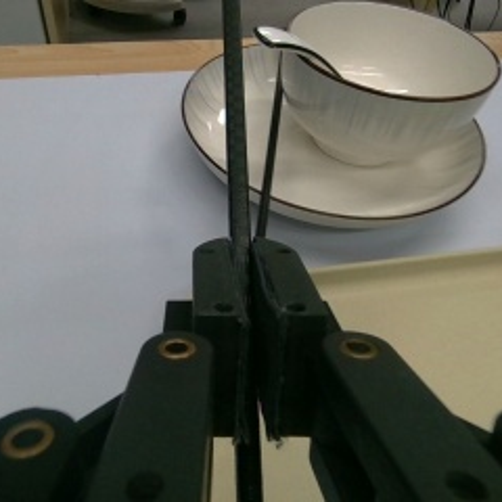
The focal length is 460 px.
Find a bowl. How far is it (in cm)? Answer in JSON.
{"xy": [421, 72], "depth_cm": 28.1}
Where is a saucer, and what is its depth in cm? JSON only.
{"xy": [329, 193], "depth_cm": 26.4}
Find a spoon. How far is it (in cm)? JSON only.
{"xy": [272, 36], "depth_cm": 21.3}
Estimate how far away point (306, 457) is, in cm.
17.4
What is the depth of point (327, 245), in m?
0.248
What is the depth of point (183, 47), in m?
0.429
